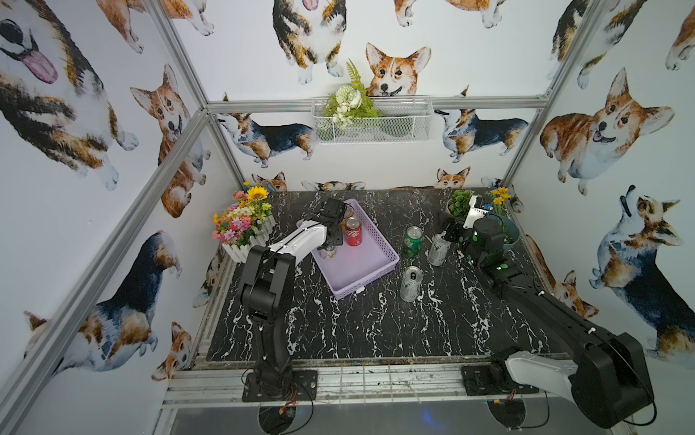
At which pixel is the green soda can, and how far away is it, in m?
(412, 242), 0.956 m
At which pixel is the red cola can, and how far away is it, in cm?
(353, 225), 97.5 cm
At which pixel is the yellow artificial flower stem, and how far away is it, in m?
(498, 195), 0.963 m
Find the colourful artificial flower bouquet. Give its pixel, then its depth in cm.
(236, 226), 89.3 cm
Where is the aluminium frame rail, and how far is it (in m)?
(198, 388), 0.761 m
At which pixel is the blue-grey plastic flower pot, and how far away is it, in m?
(512, 232), 0.983 m
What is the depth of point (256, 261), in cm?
52.9
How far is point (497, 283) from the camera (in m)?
0.593
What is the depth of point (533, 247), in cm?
109.1
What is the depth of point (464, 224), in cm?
72.3
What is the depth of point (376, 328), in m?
0.854
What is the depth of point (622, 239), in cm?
71.6
